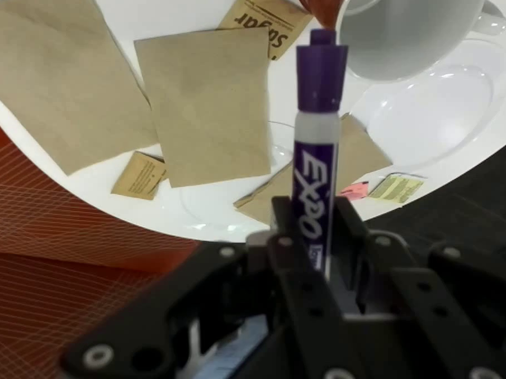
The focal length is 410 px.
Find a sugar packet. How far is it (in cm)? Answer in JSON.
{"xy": [264, 15], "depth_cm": 32.2}
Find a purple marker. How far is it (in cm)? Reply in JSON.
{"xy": [318, 89], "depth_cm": 13.5}
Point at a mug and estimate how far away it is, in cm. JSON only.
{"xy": [413, 30], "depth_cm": 30.0}
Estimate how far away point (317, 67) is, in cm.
13.2
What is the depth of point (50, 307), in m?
1.023
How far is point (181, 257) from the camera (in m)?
1.170
